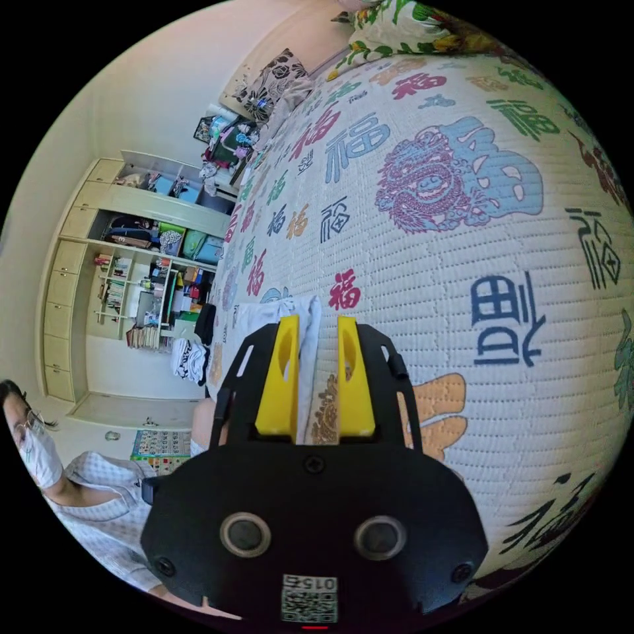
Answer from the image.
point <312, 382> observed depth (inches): 8.4
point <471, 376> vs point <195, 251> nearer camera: point <471, 376>
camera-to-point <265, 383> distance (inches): 2.9
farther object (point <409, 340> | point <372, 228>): point <372, 228>
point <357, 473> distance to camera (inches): 1.6
